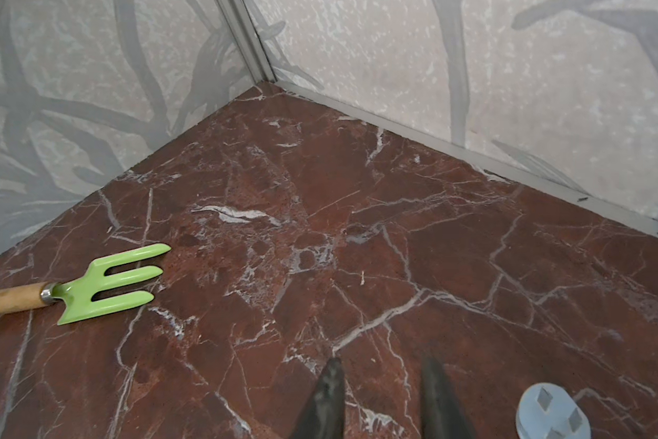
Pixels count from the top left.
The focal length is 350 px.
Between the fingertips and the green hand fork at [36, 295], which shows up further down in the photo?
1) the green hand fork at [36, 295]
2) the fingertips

2

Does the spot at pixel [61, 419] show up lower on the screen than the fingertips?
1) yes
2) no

1

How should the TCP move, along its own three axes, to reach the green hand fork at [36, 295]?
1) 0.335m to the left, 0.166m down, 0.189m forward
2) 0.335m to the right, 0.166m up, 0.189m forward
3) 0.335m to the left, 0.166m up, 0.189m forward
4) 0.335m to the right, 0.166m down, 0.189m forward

1

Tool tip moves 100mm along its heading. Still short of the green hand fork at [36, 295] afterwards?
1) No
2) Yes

2

